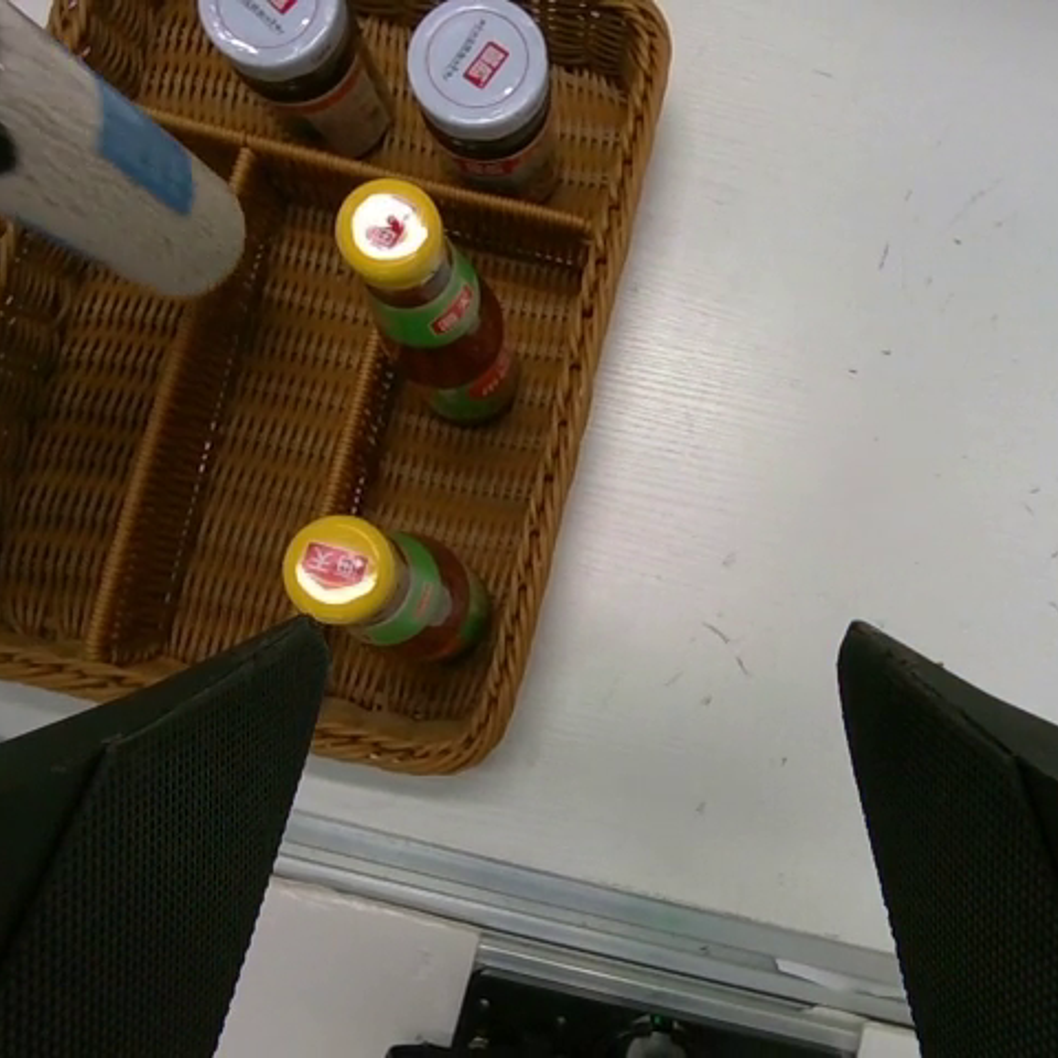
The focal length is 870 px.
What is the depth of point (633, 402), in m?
0.468
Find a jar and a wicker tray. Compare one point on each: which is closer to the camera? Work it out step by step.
Jar: at (479, 71), depth ~ 37.3 cm
Wicker tray: at (241, 402), depth ~ 45.5 cm
Comparison: 37.3 < 45.5
Closer: jar
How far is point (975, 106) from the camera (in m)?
0.487
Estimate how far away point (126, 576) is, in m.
0.401
